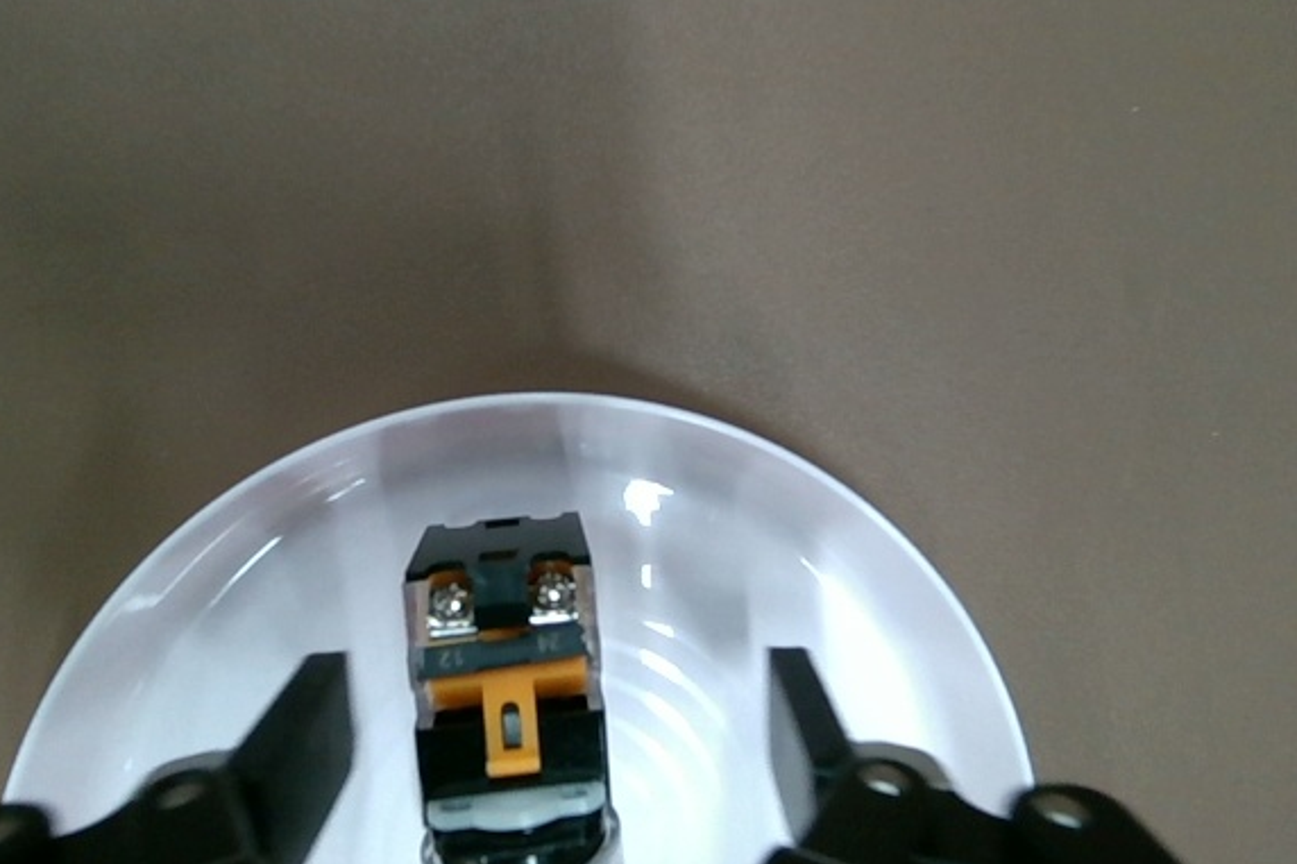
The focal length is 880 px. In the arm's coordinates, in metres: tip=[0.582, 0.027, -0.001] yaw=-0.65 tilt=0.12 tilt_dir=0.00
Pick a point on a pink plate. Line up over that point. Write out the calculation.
Pink plate: pixel (840, 558)
Spot straight below the gripper: (557, 679)
Gap right in the picture ≈ 0.053 m
Gap up in the picture ≈ 0.021 m
Picture right, in the arm's axes = (cos(yaw), sin(yaw)) = (cos(-0.65), sin(-0.65)) = (0.796, -0.605)
Picture up, in the arm's axes = (-sin(yaw), cos(yaw)) = (0.605, 0.796)
Move = gap right · picture right + gap up · picture up = 0.053 · (0.796, -0.605) + 0.021 · (0.605, 0.796) = (0.055, -0.015) m
Goal = tip + move = (0.582, 0.027) + (0.055, -0.015) = (0.637, 0.012) m
Distance to move = √(0.055² + (-0.015)²) = 0.057 m
Lined up before the move (within 0.02 m)? 0.057 ≥ 0.02, so no
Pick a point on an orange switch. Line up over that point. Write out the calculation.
Orange switch: pixel (511, 685)
Spot straight below the gripper: (557, 679)
Gap right in the picture ≈ -0.008 m
Gap up in the picture ≈ 0.011 m
Picture right, in the arm's axes = (cos(yaw), sin(yaw)) = (cos(-0.65), sin(-0.65)) = (0.796, -0.605)
Picture up, in the arm's axes = (-sin(yaw), cos(yaw)) = (0.605, 0.796)
Move = gap right · picture right + gap up · picture up = -0.008 · (0.796, -0.605) + 0.011 · (0.605, 0.796) = (0.000, 0.014) m
Goal = tip + move = (0.582, 0.027) + (0.000, 0.014) = (0.582, 0.041) m
Distance to move = √(0.000² + 0.014²) = 0.014 m
Lined up before the move (within 0.02 m)? 0.014 < 0.02, so yes
